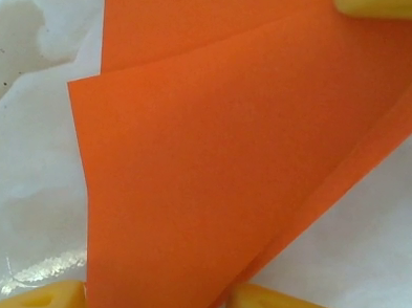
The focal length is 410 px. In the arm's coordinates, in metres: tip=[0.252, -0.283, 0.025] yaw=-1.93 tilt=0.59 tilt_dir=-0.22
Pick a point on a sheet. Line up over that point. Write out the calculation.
Sheet: pixel (223, 159)
Where the gripper would land: (159, 295)
Offset right in the picture ≈ 0.016 m
Offset up in the picture ≈ 0.033 m
Picture right, in the arm's axes = (cos(yaw), sin(yaw)) = (cos(-1.93), sin(-1.93)) = (-0.352, -0.936)
Picture up, in the arm's axes = (-sin(yaw), cos(yaw)) = (0.936, -0.352)
Move = offset right * picture right + offset up * picture up = 0.016 * (-0.352, -0.936) + 0.033 * (0.936, -0.352) = (0.025, -0.027) m
New position = tip + move = (0.252, -0.283) + (0.025, -0.027) = (0.277, -0.310) m
Distance to move = sqrt(0.025^2 + (-0.027)^2) = 0.037 m
Already lined up (within 0.02 m)? 0.037 >= 0.02, so no
